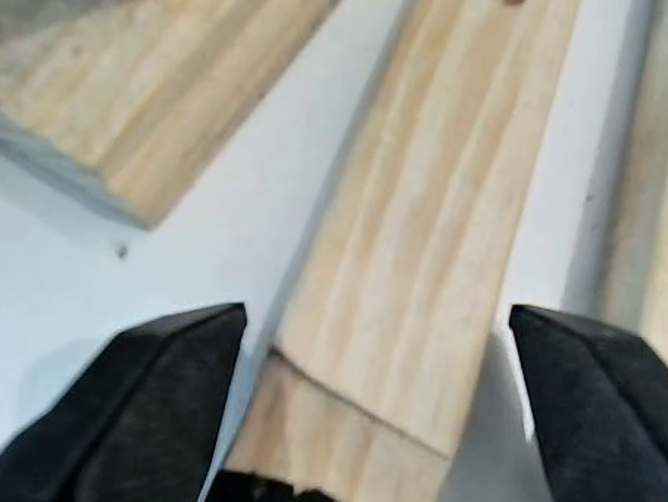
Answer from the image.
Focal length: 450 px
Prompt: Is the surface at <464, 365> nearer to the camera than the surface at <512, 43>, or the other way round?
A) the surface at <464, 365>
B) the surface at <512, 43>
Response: A)

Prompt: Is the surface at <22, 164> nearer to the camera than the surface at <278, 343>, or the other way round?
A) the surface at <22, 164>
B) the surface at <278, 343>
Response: B)

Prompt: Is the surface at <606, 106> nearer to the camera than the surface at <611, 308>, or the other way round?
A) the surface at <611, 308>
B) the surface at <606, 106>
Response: A)

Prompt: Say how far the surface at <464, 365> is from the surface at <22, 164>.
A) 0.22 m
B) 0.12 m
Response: B)

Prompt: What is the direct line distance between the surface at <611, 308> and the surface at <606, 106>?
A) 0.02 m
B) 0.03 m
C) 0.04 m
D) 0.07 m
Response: D)

